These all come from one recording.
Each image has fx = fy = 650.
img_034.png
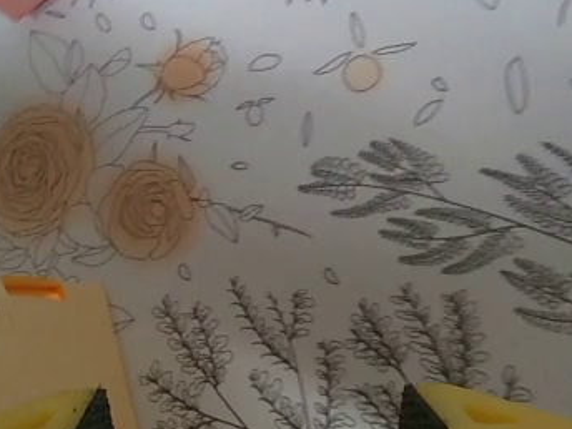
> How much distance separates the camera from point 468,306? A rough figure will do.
14 centimetres
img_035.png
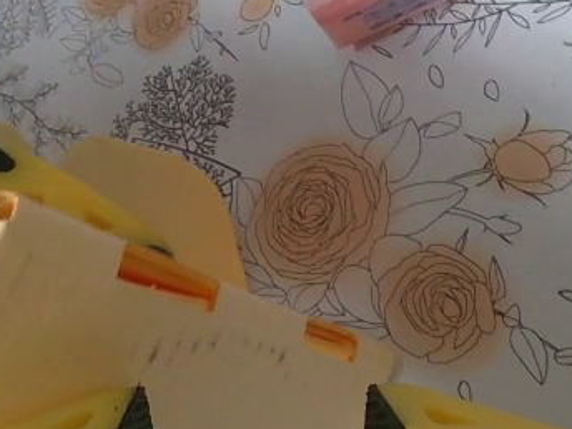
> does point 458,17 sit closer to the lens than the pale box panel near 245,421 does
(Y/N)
N
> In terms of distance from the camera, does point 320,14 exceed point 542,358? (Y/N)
Y
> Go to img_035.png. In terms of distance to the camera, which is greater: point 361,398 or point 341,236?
point 341,236
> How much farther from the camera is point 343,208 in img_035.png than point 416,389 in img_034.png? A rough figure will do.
8 centimetres
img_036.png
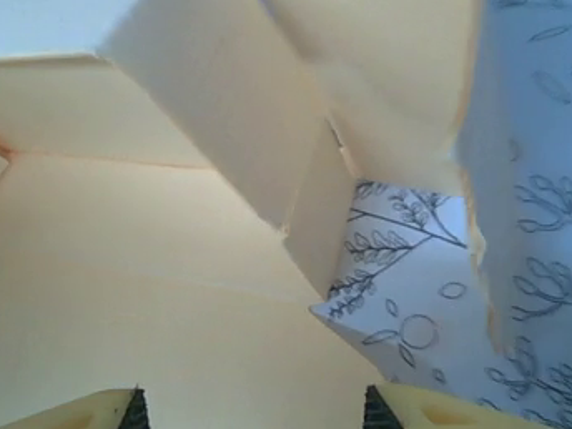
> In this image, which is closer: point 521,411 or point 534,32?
point 521,411
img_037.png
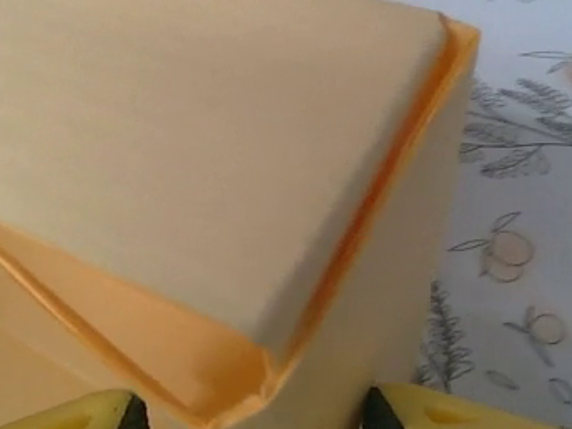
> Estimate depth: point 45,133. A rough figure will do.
7 centimetres
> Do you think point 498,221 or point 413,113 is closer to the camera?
point 413,113
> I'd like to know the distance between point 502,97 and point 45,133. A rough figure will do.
14 centimetres
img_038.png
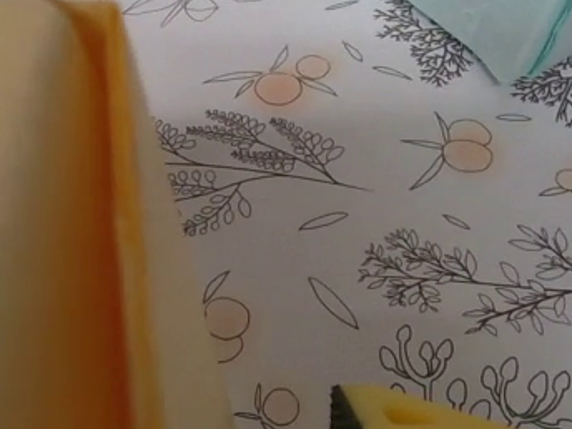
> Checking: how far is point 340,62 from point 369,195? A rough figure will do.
4 centimetres
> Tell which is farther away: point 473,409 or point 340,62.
point 340,62
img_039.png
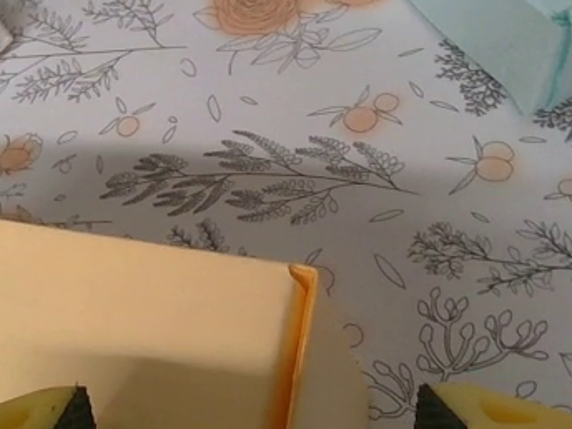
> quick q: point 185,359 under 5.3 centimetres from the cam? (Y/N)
N
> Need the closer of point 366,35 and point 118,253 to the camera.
point 118,253
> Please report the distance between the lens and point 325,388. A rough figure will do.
12 centimetres
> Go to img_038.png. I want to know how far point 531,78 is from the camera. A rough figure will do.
16 centimetres
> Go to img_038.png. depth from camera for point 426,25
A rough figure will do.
17 centimetres
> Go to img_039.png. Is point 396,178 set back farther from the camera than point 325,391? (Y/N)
Y
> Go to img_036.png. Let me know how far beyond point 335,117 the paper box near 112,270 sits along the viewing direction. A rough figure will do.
5 centimetres
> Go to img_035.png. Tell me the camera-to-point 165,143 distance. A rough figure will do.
21 centimetres
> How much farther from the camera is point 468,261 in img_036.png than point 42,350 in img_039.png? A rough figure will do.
7 centimetres
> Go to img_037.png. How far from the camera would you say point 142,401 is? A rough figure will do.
9 centimetres
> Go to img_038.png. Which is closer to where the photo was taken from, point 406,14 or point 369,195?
point 369,195
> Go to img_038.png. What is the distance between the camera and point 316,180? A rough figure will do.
15 centimetres
